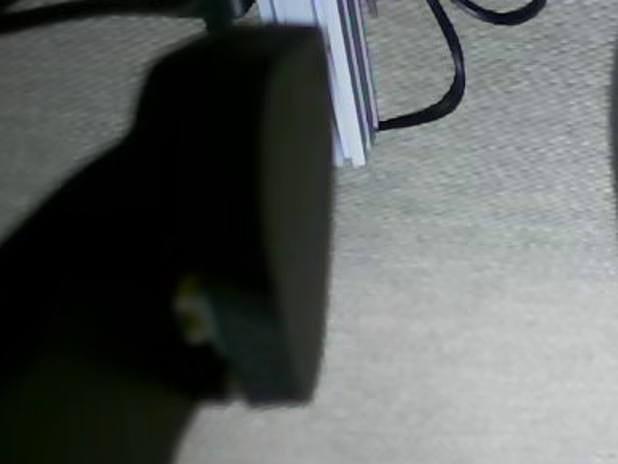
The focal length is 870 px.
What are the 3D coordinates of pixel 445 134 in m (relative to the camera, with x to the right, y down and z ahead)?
(0.122, -0.086, 0.766)

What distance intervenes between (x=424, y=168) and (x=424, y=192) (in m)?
0.029

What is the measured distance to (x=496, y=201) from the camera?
799 mm

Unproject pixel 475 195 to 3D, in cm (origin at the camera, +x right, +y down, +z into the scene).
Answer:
(15.6, -3.4, 80.3)

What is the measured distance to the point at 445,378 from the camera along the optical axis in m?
0.977

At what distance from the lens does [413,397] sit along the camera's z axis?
101.0 cm

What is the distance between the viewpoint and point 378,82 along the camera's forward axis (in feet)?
2.460

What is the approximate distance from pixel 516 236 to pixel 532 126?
12.8 cm

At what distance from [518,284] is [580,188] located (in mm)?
136

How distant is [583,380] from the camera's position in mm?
923

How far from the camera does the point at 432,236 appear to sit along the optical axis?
0.848 meters

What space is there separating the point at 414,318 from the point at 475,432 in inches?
7.56

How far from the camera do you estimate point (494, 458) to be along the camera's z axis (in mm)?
1047

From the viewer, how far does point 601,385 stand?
36.41 inches

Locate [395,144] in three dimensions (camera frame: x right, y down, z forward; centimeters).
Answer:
(8.0, -8.0, 78.8)

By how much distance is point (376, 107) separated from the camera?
767 millimetres
